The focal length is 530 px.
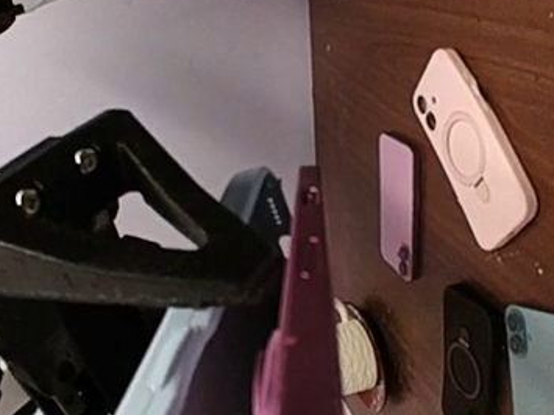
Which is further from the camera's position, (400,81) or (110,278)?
(400,81)

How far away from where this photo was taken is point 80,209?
0.139 meters

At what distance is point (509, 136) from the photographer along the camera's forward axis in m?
0.338

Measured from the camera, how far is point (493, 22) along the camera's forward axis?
0.327m

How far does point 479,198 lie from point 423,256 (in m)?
0.142

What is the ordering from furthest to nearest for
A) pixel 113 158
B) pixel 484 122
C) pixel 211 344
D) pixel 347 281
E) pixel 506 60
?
pixel 347 281
pixel 484 122
pixel 506 60
pixel 113 158
pixel 211 344

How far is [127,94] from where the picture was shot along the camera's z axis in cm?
72.5

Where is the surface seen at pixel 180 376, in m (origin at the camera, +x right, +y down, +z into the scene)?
(-0.018, 0.030, 0.090)

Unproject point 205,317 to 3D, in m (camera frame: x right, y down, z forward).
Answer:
(-0.015, 0.022, 0.105)

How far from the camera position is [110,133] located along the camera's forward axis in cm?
14.7

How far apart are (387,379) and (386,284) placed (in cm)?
14.4

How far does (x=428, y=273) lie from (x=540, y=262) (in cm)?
17.4

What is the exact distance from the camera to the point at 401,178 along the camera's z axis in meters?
0.503

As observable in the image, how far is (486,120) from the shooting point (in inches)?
13.62

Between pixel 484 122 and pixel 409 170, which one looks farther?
pixel 409 170

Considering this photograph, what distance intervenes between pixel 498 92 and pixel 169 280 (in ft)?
1.007

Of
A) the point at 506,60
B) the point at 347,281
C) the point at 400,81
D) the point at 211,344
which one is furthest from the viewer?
the point at 347,281

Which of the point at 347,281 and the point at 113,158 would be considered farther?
the point at 347,281

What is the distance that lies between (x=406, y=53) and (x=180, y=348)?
0.419 meters

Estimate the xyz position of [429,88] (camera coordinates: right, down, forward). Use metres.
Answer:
(0.123, -0.097, 0.405)

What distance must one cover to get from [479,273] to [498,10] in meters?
0.210

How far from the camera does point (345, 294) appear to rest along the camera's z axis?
759 mm

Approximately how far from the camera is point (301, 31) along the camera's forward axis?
0.755 metres
